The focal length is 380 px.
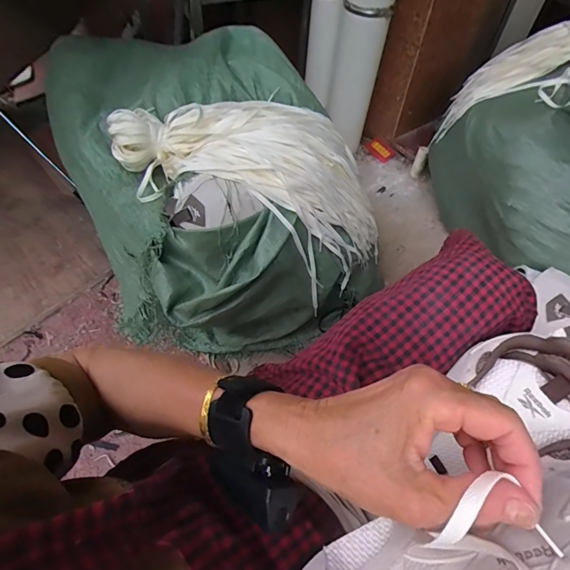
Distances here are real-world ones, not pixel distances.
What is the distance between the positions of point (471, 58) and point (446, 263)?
3.073ft

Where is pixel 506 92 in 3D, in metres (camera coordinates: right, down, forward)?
(0.442, -0.383, 0.753)

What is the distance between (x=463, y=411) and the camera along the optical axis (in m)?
0.192

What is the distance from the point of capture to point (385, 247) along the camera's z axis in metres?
0.928

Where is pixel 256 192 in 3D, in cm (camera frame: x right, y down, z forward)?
(-4.4, -14.1, 57.7)

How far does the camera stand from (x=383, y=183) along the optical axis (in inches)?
40.27

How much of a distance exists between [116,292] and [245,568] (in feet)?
2.567

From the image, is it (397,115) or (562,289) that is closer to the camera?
(562,289)

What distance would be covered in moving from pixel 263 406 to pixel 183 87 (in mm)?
633

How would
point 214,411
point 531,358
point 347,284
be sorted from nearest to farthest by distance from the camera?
point 214,411 < point 531,358 < point 347,284

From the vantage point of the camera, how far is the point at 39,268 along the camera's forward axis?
0.914 metres

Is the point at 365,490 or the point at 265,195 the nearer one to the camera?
the point at 365,490

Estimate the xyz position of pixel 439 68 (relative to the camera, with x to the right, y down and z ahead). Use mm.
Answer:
(403, -564, 984)

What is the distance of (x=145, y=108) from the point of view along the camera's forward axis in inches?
25.85

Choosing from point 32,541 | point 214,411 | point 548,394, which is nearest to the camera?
point 32,541

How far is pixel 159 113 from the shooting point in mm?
681

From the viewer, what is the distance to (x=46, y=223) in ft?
3.404

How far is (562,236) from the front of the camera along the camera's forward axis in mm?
624

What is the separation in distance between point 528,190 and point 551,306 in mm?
205

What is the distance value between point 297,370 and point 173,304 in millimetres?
300

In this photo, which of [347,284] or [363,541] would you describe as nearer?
[363,541]

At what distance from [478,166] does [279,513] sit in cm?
73.2

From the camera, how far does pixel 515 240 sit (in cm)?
67.0
